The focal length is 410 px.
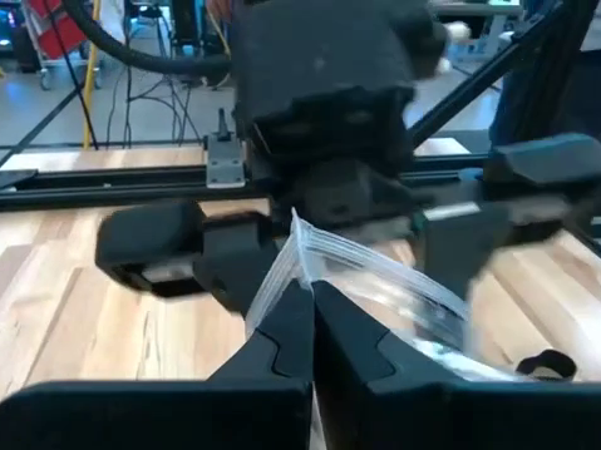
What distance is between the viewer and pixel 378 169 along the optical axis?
0.158 meters

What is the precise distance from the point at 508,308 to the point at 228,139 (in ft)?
1.531

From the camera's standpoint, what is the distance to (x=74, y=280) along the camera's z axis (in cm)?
41.0

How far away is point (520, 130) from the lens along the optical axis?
1.914 feet

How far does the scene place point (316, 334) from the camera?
8.3cm

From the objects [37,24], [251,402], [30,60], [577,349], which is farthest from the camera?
[30,60]

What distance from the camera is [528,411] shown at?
1.43 inches

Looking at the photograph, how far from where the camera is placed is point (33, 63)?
3528 mm

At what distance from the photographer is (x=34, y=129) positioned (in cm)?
273.3

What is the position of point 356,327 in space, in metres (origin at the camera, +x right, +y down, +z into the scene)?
(0.010, 0.019, 0.076)

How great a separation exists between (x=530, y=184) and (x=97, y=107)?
135.70 inches

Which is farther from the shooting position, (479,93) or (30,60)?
(30,60)

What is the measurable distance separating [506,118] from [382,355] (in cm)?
63.5

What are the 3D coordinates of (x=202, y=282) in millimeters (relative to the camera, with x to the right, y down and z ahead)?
(-39, 23, 161)

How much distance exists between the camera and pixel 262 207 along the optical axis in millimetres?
540

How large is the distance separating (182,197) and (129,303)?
19.5 cm

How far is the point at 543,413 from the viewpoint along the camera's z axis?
3.7 cm

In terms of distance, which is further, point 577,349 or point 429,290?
point 577,349

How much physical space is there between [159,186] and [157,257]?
0.421 meters

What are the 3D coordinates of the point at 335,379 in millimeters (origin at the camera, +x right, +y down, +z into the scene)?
(6, 29, 75)

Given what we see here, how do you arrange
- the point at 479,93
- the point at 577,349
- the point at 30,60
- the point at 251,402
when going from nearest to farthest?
the point at 251,402 → the point at 577,349 → the point at 479,93 → the point at 30,60

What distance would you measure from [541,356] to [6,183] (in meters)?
0.644

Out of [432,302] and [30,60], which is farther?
[30,60]
